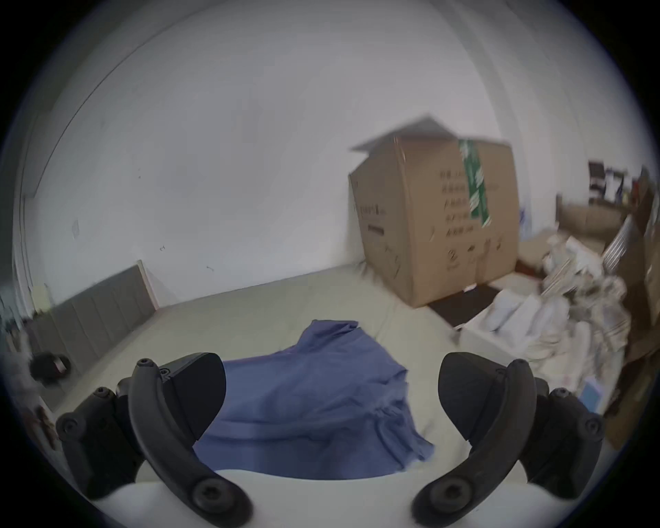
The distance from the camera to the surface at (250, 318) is 763 mm.
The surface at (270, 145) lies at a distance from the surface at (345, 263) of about 813 mm.
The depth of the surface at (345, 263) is 1134 mm.
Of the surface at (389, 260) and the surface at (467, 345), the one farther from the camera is the surface at (389, 260).
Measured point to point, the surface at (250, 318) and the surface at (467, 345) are 767 mm apart.
